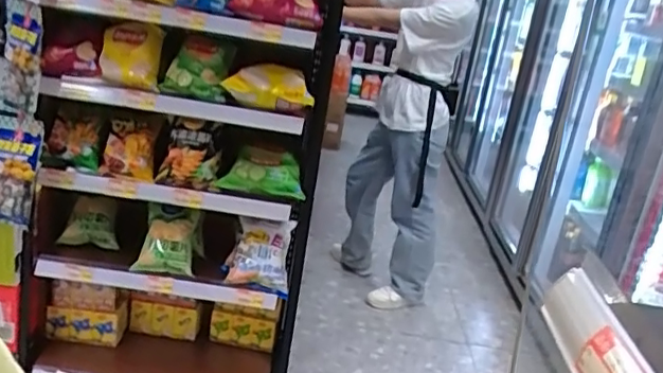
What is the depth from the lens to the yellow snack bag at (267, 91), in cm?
150.7
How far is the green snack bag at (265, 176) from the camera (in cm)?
154.9
